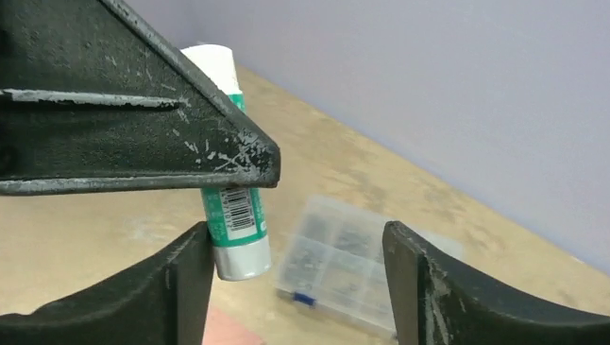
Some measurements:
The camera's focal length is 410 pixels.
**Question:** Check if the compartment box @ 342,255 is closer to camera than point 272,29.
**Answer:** yes

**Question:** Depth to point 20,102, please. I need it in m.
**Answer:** 0.099 metres

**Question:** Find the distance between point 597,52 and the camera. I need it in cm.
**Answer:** 41.6 centimetres

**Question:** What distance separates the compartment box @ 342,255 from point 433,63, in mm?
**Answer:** 274 millimetres

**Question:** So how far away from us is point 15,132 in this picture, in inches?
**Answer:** 4.1 inches

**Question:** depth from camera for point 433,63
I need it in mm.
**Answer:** 534 millimetres

